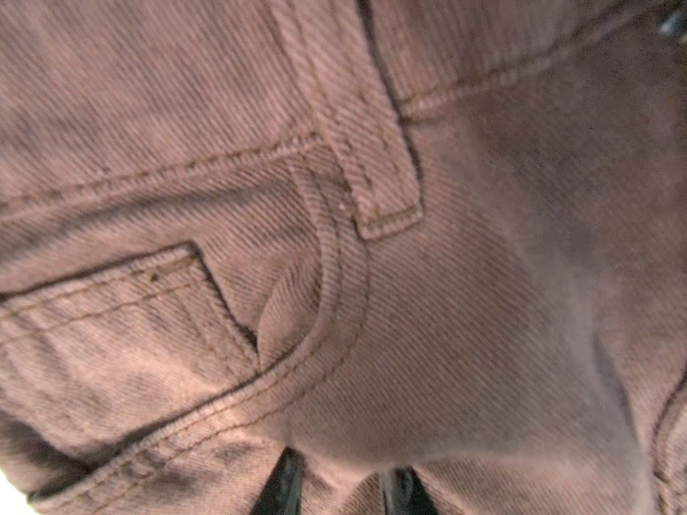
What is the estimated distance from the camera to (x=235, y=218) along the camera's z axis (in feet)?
0.218

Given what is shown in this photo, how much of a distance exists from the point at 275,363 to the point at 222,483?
4.5cm

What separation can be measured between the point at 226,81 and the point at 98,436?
9.8cm

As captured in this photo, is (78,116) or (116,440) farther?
(116,440)

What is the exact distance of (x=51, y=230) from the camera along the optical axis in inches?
2.55

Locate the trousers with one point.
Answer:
(473,267)

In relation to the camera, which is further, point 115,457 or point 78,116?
point 115,457

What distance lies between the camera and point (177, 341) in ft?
0.239

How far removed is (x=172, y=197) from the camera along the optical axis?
66 mm

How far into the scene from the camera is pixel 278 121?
6.3 centimetres

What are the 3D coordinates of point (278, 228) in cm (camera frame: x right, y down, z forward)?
(-1.5, -0.6, 6.7)

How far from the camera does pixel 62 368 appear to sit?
7.3 cm

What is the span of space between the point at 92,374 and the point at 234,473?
0.049m

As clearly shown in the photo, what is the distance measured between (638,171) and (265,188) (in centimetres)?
8.8

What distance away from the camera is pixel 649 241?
0.250ft

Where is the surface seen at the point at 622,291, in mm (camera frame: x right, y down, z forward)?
(76, 9, 79)

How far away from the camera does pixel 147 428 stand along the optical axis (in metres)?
0.082
